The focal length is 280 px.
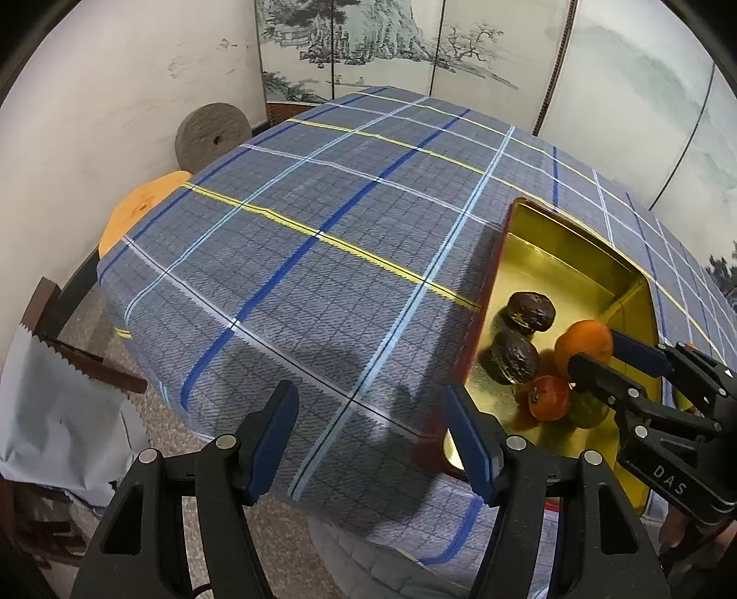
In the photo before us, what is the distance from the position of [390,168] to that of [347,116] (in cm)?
20.2

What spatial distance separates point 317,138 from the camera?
0.352m

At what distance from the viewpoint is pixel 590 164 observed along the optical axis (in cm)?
61.7

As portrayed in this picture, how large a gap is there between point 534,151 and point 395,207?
0.368m

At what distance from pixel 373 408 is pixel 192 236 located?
24.1 cm

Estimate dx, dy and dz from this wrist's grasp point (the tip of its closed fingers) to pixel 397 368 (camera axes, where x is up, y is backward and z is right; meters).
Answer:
(-0.003, -0.054, 0.019)

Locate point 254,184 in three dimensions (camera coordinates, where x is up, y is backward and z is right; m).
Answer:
(0.148, -0.287, -0.133)

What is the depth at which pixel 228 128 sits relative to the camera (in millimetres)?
1151

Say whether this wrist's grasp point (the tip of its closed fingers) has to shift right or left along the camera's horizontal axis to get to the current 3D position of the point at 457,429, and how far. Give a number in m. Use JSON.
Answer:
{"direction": "right", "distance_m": 0.032}

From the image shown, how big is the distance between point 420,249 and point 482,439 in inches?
7.47

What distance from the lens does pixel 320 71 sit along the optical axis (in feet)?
3.277

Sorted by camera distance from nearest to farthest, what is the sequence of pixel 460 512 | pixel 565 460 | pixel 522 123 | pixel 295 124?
pixel 565 460 → pixel 460 512 → pixel 295 124 → pixel 522 123

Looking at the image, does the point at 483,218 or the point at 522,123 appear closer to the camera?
the point at 483,218

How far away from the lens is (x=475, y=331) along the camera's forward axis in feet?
0.494

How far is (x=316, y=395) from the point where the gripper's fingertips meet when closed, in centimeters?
5.8

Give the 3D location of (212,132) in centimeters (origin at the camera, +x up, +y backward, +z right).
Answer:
(93.3, -108.7, -82.0)

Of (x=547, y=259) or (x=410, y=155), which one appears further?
(x=410, y=155)

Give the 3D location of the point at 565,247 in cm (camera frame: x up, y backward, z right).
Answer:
(6.5, -22.9, 19.6)

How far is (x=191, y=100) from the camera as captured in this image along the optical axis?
3.002ft

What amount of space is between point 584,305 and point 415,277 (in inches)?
6.90

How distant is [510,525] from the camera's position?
4.2 cm

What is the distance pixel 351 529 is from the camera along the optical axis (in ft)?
0.437

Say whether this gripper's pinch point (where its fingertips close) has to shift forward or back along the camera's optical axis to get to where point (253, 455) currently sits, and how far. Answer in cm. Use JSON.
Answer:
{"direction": "back", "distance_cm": 6.2}

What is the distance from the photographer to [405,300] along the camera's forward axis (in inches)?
8.36

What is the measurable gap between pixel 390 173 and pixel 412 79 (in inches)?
39.40

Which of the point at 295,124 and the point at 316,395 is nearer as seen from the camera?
the point at 316,395

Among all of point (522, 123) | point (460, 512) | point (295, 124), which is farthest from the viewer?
point (522, 123)
